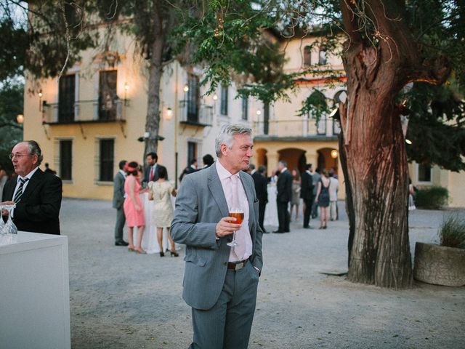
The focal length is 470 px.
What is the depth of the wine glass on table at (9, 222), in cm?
327.0
